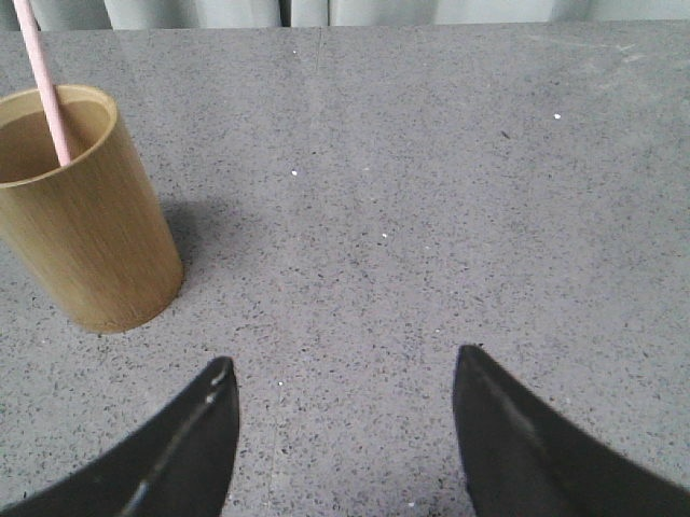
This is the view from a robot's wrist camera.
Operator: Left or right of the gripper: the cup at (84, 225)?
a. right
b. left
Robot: b
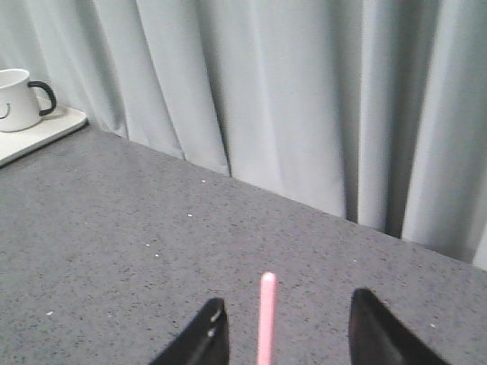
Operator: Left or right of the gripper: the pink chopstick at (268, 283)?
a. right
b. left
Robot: b
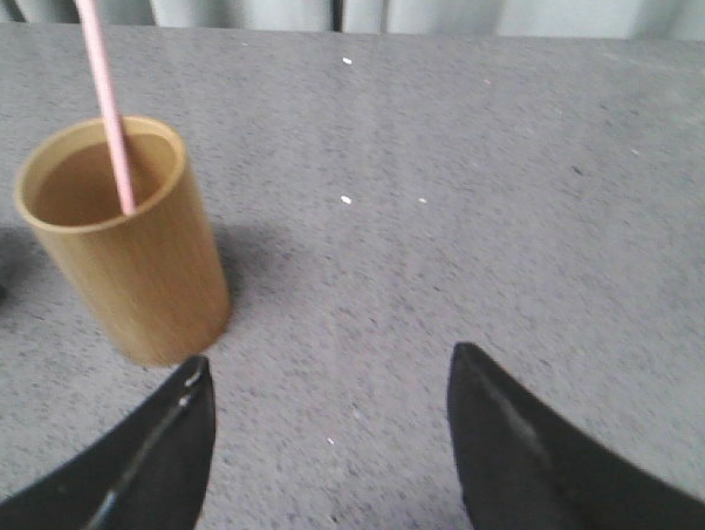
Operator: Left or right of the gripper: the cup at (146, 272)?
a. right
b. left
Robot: b
